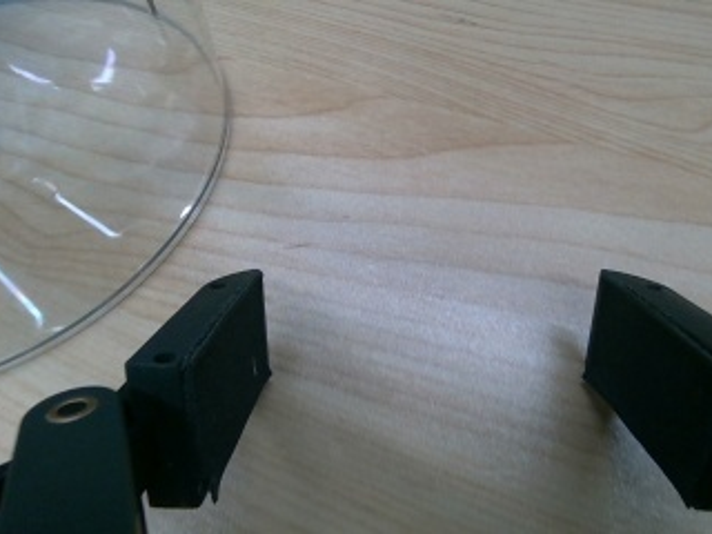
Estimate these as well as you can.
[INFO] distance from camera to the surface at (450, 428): 9.8 cm.
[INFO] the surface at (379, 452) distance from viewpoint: 9.7 cm.
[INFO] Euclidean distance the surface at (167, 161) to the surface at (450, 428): 10.2 cm.
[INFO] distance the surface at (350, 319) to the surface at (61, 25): 14.6 cm.
